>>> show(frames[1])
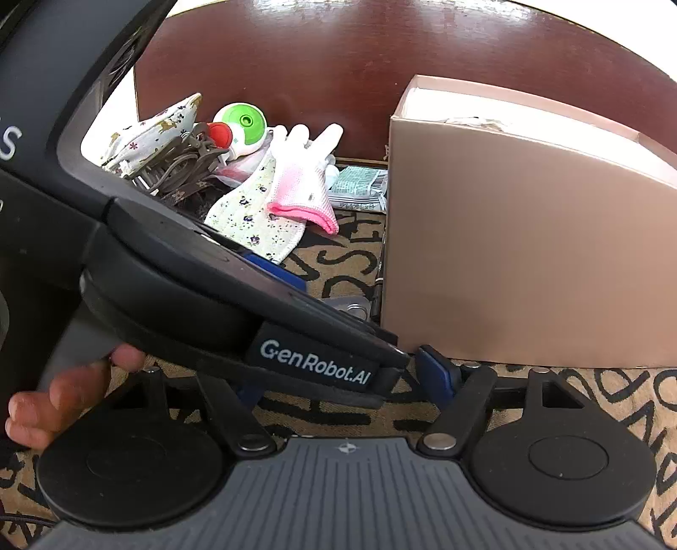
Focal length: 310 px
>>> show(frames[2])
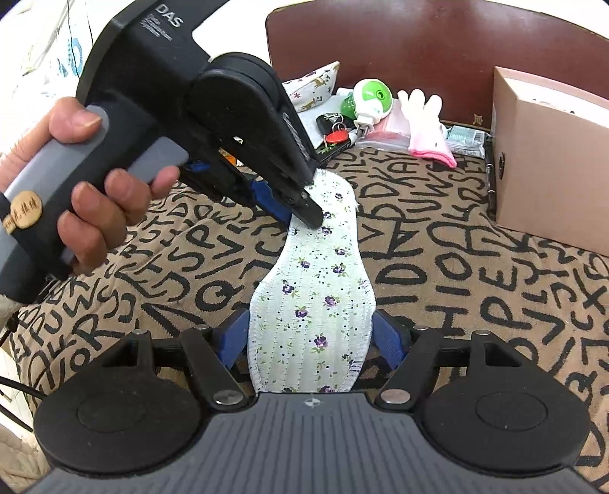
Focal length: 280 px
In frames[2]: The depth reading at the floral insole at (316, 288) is 16 cm.
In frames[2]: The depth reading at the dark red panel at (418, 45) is 35 cm.
